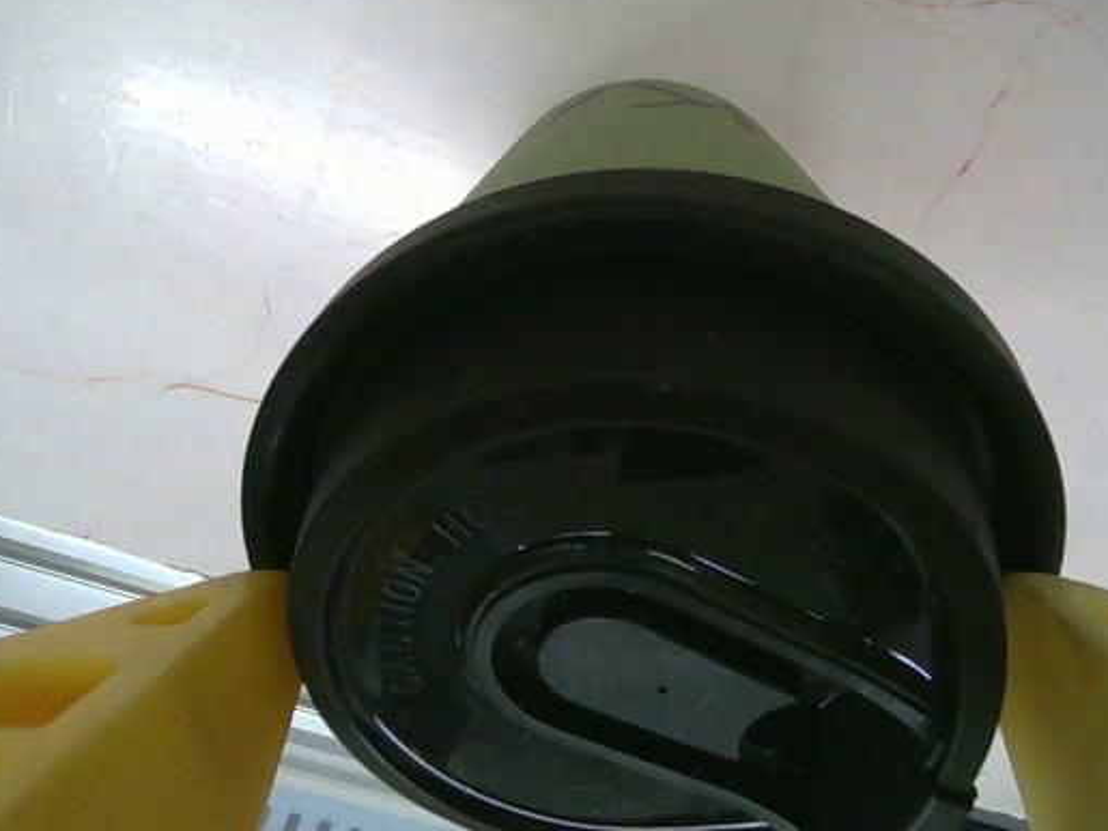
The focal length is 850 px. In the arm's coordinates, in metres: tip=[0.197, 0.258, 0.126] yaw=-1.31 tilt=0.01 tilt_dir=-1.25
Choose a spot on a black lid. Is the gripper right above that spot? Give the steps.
Black lid: at (640, 444)
Going straight down, the gripper lands at: (647, 616)
Offset right in the picture ≈ -0.001 m
Offset up in the picture ≈ 0.031 m
Picture right, in the arm's axes = (cos(yaw), sin(yaw)) = (cos(-1.31), sin(-1.31)) = (0.258, -0.966)
Picture up, in the arm's axes = (-sin(yaw), cos(yaw)) = (0.966, 0.258)
Move = offset right × picture right + offset up × picture up = -0.001 × (0.258, -0.966) + 0.031 × (0.966, 0.258) = (0.030, 0.009) m
New position = tip + move = (0.197, 0.258) + (0.030, 0.009) = (0.227, 0.267) m
Distance to move = √(0.030² + 0.009²) = 0.031 m
Lined up (within 0.02 m)? 0.031 ≥ 0.02, so no
